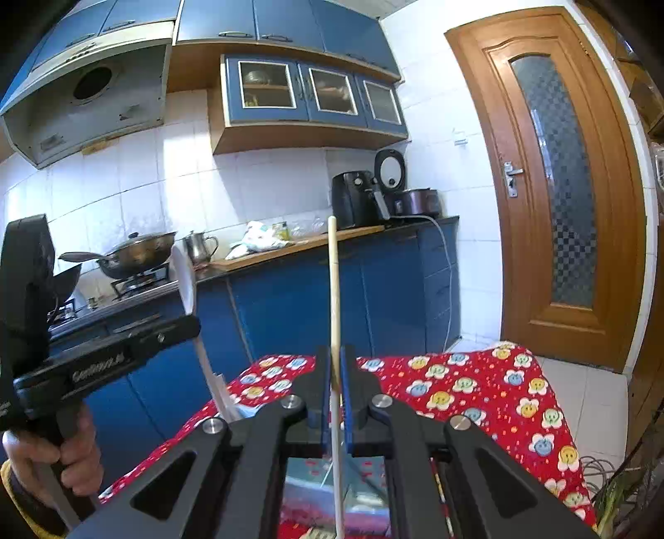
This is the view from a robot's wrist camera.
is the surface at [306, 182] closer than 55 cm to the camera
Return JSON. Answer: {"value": false}
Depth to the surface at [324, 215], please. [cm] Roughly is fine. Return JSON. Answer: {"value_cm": 140}
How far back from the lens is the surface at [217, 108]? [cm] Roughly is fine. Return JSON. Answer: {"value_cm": 81}
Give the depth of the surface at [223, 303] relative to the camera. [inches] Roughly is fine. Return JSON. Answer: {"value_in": 26}
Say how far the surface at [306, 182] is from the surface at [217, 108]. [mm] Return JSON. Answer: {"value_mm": 640}
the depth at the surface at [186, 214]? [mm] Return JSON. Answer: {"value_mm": 979}
